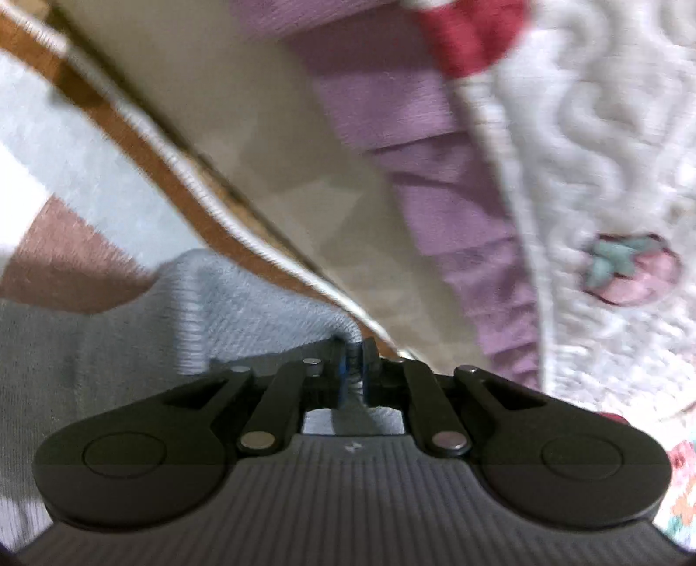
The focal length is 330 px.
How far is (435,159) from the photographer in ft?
0.575

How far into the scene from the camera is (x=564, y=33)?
0.090m

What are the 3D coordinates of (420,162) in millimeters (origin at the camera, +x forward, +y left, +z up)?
(181, -43, 71)

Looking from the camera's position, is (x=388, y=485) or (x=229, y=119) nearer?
(x=388, y=485)

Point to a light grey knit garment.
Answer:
(243, 301)

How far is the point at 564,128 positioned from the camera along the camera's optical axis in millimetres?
131

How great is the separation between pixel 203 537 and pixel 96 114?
0.165 m

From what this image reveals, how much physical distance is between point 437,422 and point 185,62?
204 millimetres

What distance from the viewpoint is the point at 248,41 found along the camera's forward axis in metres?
0.132

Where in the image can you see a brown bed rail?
(308, 181)

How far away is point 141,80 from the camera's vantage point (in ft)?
0.397

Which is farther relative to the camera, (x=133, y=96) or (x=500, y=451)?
(x=133, y=96)

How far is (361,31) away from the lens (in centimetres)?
12.1

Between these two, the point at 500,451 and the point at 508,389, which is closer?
the point at 500,451

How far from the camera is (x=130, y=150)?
0.120m

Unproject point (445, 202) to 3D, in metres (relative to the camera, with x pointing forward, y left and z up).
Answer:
(0.200, -0.063, 0.051)

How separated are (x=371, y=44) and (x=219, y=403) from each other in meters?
0.159

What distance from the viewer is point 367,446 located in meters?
0.062

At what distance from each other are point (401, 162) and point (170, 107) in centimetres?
13.7
